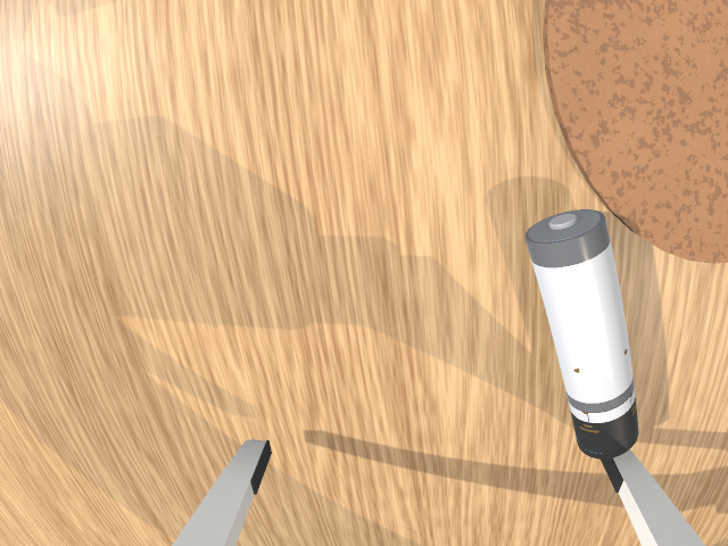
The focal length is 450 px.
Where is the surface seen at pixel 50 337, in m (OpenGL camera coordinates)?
(-0.112, -0.022, -0.130)

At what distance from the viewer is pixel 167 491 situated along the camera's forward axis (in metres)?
0.150

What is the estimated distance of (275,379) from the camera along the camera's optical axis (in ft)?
0.400

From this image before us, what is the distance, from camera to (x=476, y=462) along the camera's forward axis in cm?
12.5

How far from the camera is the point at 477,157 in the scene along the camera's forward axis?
0.094 meters

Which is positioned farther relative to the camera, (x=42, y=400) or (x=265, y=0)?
(x=42, y=400)

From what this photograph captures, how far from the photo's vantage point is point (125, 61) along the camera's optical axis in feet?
0.310

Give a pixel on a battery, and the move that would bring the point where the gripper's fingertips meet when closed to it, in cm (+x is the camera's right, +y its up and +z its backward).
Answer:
(587, 328), offset (2.7, 3.8, 2.8)

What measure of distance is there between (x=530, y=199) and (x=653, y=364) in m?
0.063

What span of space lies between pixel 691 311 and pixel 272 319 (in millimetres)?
115

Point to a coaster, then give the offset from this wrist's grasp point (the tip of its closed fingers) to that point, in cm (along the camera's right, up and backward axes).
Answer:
(701, 115), offset (5.8, 8.8, 3.6)

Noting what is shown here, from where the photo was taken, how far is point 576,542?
138 mm

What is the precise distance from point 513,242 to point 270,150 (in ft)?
0.199

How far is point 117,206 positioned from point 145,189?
1.1cm

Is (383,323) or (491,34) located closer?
(491,34)

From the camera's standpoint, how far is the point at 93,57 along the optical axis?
0.095 metres

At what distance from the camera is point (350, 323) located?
0.369 ft

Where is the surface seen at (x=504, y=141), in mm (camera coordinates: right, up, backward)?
(31, 29, -92)

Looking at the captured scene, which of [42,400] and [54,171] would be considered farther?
[42,400]
